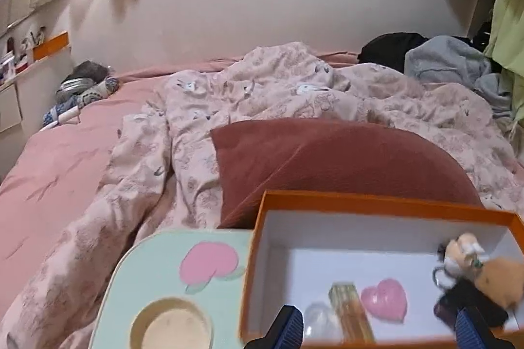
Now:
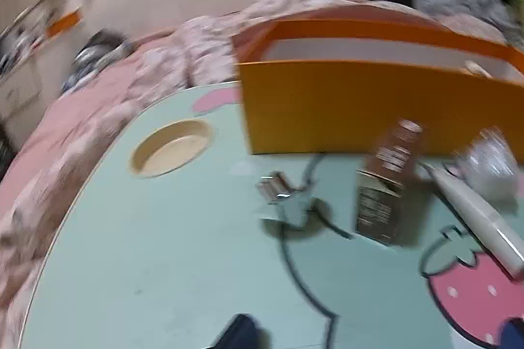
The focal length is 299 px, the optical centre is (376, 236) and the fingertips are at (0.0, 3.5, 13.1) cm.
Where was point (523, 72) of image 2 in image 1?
[519, 244]
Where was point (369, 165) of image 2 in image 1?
out of view
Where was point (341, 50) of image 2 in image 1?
[336, 227]
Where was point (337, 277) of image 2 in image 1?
out of view
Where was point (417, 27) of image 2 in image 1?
[417, 205]
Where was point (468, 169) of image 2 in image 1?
out of view
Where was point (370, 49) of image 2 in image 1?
[366, 227]
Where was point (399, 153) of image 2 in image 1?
out of view
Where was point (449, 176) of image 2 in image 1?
out of view
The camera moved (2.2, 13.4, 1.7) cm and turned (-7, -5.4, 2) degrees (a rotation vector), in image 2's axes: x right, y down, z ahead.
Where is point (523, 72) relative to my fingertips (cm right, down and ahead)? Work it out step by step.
In image 1: (519, 244)
Lens distortion: too large to triangulate
Depth by eye ≈ 23.7 cm
Right of the camera ≈ 14.5 cm
Down from the camera ≈ -16.2 cm
From the fingertips = (right, down, depth) - fingertips = (14.5, -16.2, 23.7) - (0.0, 3.5, 13.1) = (14.5, -19.7, 10.6) cm
Between the fingers? no
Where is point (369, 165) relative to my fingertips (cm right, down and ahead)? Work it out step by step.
In image 1: out of view, so can't triangulate
Depth by eye ≈ 12.6 cm
Right of the camera = (x - centre x) · depth / focal length = (369 - 376) · 12.6 / 299 = -0.3 cm
Down from the camera = (y - centre y) · depth / focal length = (165 - 236) · 12.6 / 299 = -3.0 cm
From the fingertips = (right, down, depth) - fingertips = (-0.3, -3.0, 12.6) - (0.0, 3.5, 13.1) = (-0.3, -6.5, -0.5) cm
Between the fingers? no
